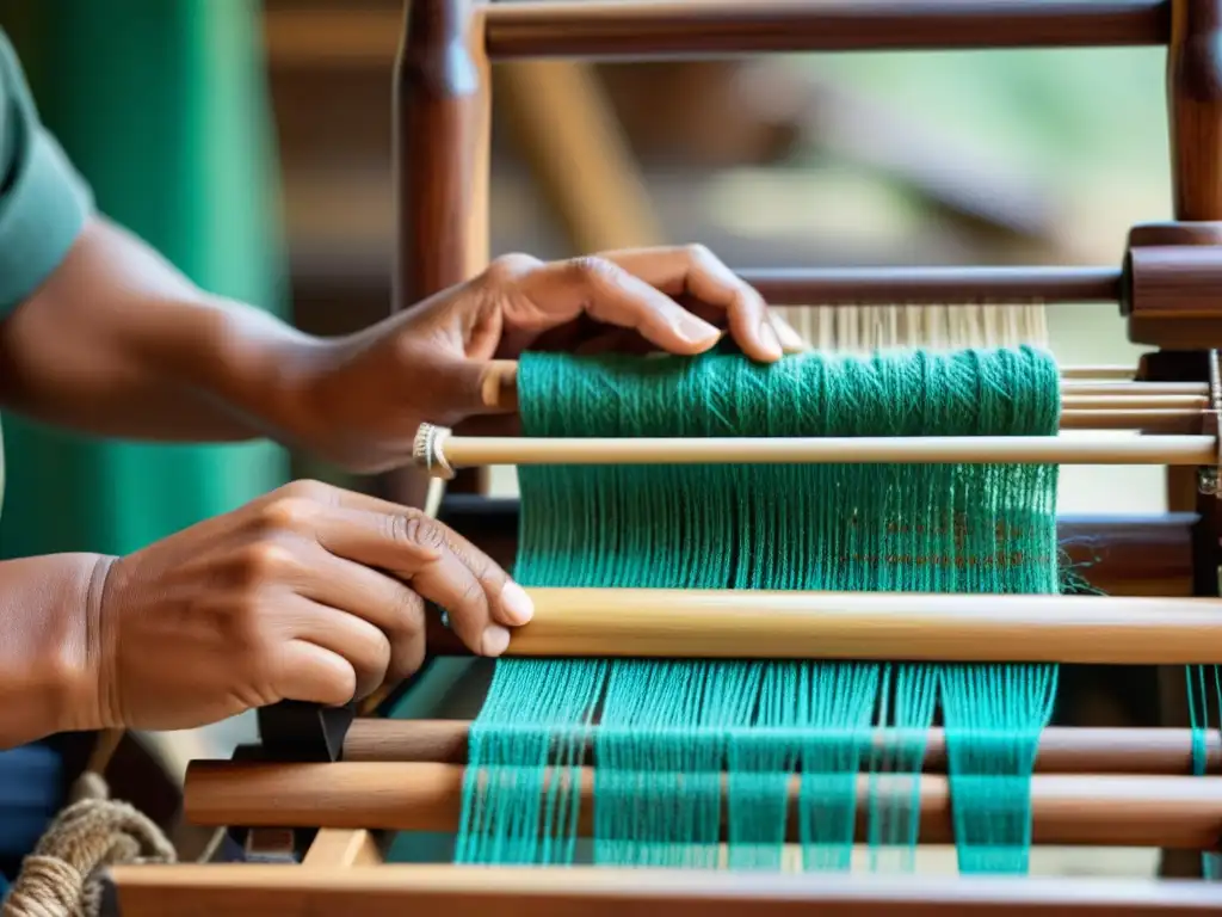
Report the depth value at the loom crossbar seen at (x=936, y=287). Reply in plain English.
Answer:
The loom crossbar seen at (x=936, y=287) sits about 79.0 cm away.
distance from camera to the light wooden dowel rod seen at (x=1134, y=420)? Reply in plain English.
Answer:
About 66.7 cm.
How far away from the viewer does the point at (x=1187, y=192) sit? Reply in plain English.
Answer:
I'd say 73.7 cm.
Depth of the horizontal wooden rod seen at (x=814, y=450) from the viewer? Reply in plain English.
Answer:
Looks like 64.1 cm.
